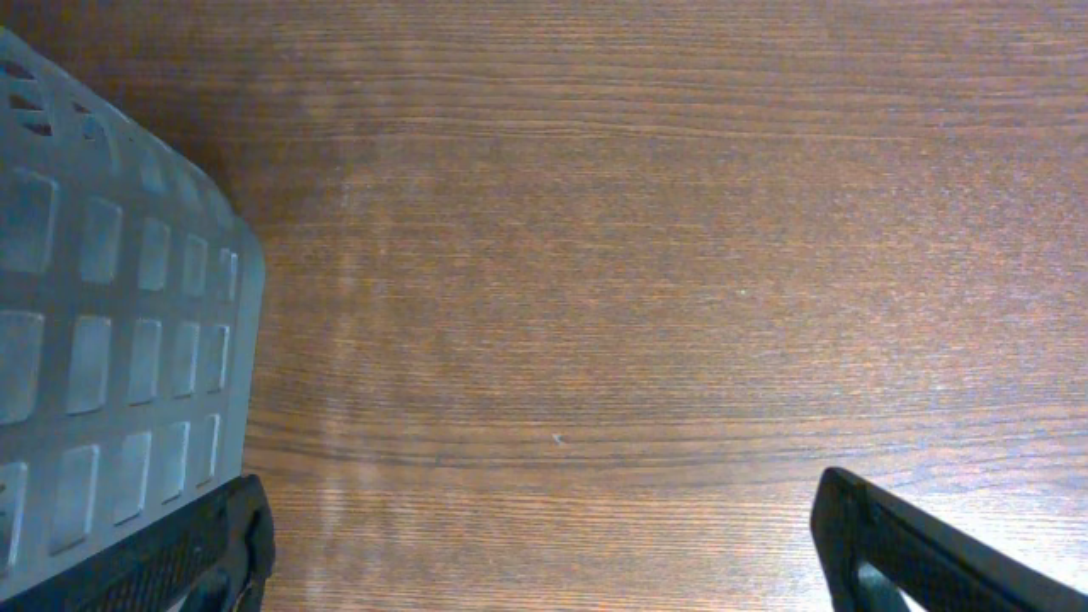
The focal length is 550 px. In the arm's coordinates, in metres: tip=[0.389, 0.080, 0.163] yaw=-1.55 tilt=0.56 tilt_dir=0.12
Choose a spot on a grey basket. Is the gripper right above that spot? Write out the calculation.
Grey basket: pixel (133, 264)
Spot straight below the gripper: (565, 415)
Offset right in the picture ≈ -0.131 m
Offset up in the picture ≈ 0.054 m
Picture right, in the arm's axes = (cos(yaw), sin(yaw)) = (cos(-1.55), sin(-1.55)) = (0.021, -1.000)
Picture up, in the arm's axes = (-sin(yaw), cos(yaw)) = (1.000, 0.021)
Move = offset right · picture right + offset up · picture up = -0.131 · (0.021, -1.000) + 0.054 · (1.000, 0.021) = (0.051, 0.132) m
New position = tip + move = (0.389, 0.080) + (0.051, 0.132) = (0.440, 0.212) m
Distance to move = √(0.051² + 0.132²) = 0.142 m
Lined up (within 0.02 m)? 0.142 ≥ 0.02, so no
